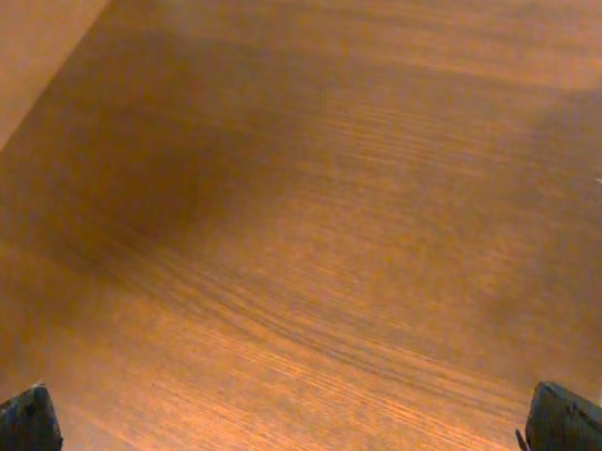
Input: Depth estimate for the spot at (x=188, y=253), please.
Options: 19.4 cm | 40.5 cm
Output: 40.5 cm
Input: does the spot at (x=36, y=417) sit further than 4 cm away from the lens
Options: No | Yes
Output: Yes
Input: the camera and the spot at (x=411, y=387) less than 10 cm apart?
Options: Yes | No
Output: No
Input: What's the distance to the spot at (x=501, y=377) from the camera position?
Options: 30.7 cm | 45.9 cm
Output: 30.7 cm
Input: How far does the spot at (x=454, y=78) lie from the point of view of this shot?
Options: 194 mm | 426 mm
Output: 426 mm
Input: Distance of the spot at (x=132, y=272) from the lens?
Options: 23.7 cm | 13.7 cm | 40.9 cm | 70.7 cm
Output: 40.9 cm
